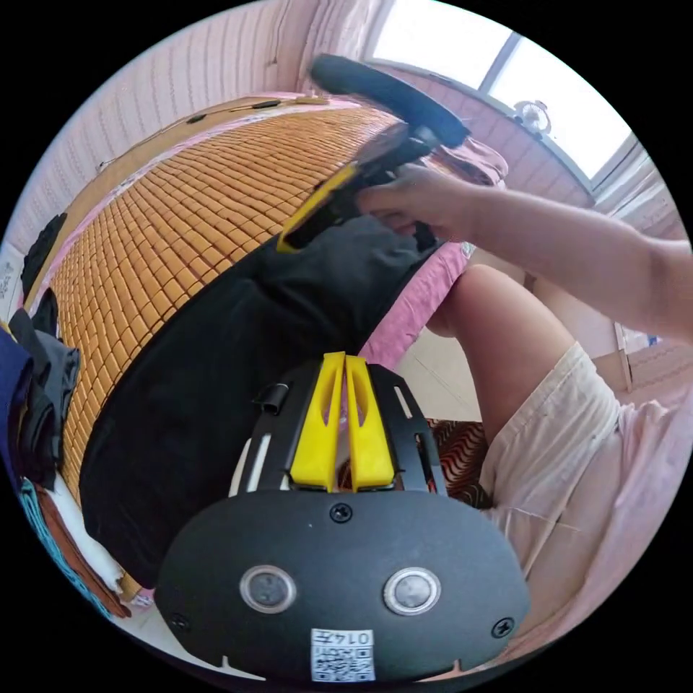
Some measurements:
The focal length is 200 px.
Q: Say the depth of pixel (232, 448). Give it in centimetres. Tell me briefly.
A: The range from the camera to pixel (232, 448) is 17.9 centimetres.
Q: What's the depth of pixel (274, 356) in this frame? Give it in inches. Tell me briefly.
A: Pixel (274, 356) appears at a camera distance of 8.3 inches.
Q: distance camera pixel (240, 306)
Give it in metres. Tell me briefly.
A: Along the camera's viewing axis, pixel (240, 306) is 0.217 metres out.
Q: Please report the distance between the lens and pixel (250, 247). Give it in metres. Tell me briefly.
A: The camera sees pixel (250, 247) at a depth of 0.253 metres.
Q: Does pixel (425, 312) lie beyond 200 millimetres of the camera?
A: Yes.
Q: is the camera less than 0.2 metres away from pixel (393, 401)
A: Yes.
